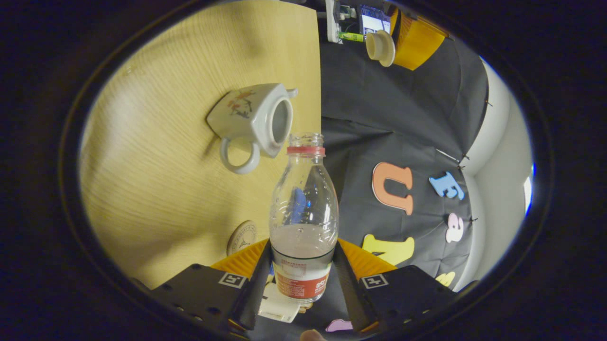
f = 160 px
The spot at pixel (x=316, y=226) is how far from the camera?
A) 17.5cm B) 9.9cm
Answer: B
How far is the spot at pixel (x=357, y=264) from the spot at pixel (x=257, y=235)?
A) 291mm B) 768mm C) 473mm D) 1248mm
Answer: A
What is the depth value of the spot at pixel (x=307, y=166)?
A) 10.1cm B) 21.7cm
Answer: A
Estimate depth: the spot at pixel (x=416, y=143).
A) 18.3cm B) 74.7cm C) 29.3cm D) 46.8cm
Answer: B
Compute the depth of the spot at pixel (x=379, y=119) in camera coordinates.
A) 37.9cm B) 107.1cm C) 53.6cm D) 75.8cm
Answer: D
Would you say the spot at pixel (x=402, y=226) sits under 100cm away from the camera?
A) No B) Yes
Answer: B
